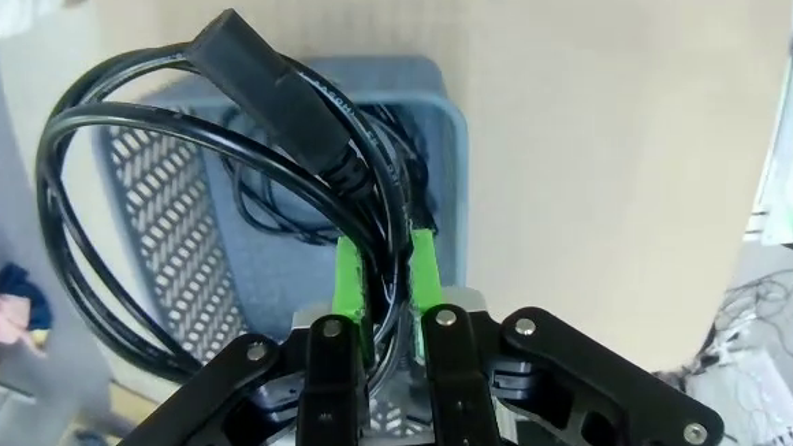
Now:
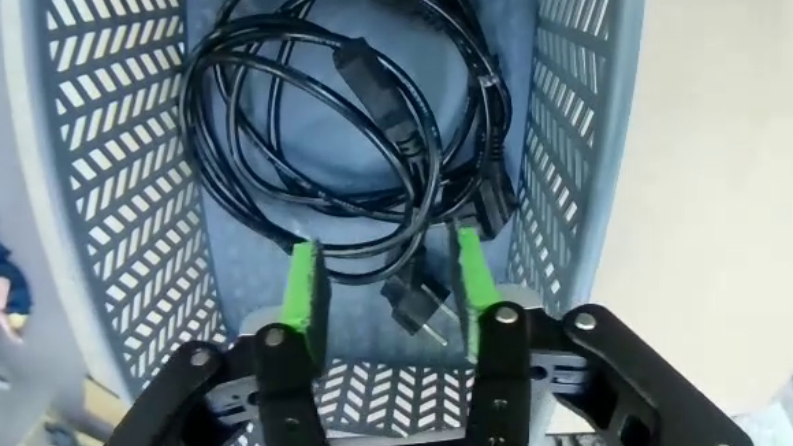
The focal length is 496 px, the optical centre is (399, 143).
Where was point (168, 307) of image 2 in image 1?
[207, 318]
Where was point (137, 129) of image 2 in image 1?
[175, 205]
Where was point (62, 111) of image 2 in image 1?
[132, 211]
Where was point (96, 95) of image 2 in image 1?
[148, 193]
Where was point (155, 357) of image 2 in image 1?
[201, 352]
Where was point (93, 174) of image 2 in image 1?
[154, 243]
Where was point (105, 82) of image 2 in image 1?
[153, 183]
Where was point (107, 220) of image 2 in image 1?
[165, 270]
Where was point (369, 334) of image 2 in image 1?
hidden
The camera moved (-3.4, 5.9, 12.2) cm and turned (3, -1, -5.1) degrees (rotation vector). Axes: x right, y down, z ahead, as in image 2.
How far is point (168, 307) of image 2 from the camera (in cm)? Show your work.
Same point in image 1: (207, 318)
Lens distortion: too large to triangulate
Depth by eye ≈ 27.1 cm
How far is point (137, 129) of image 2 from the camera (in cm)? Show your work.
Same point in image 1: (175, 205)
Lens distortion: too large to triangulate
Depth by eye ≈ 23.7 cm
